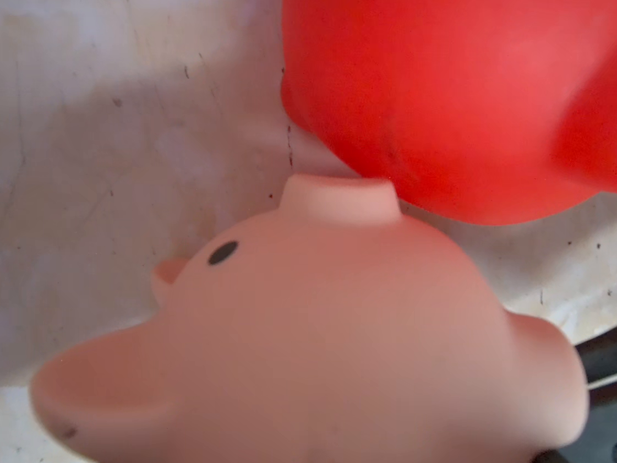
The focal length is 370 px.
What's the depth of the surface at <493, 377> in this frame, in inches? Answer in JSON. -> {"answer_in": 2.7}
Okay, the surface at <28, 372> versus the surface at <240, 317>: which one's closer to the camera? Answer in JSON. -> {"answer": "surface at <240, 317>"}
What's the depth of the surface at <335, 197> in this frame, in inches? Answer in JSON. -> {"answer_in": 3.3}
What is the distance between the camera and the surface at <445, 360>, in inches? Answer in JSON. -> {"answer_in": 2.7}
